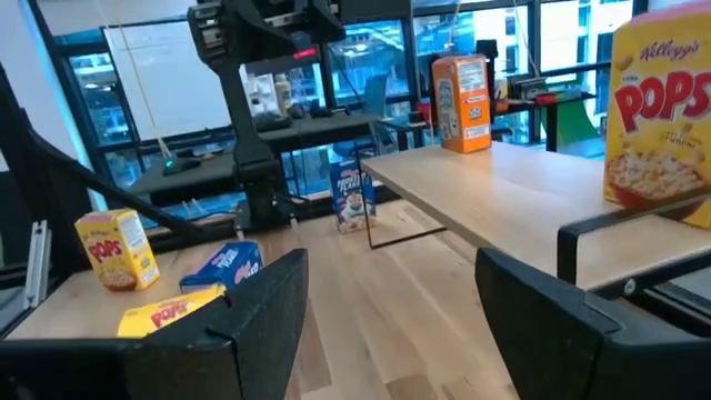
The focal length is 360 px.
1. Can you see whether the point at [147, 357] or the point at [577, 148] is farther from the camera?
That's the point at [577, 148].
2. Can you see whether the point at [326, 333] or the point at [158, 189] is farther from the camera?
That's the point at [158, 189].
3. Can you see whether the point at [668, 255] or the point at [294, 258] is farther from the camera?
That's the point at [668, 255].
4. Give me the range from the camera to the point at [286, 365].
I'd say 8.5 centimeters.
5. How far is the point at [294, 258] from the point at [668, 255]?
I get 20.5 centimeters.
